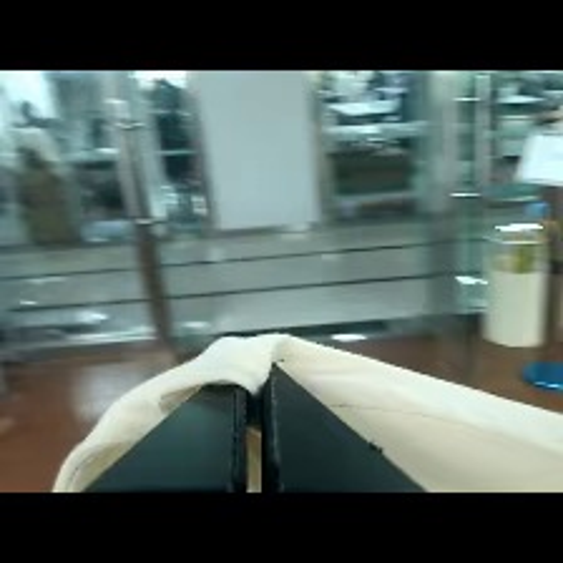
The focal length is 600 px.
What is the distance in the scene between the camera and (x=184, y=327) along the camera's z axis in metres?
1.110

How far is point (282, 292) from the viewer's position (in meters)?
1.095

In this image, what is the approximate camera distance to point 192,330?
1112 millimetres

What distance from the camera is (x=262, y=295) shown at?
1.094m
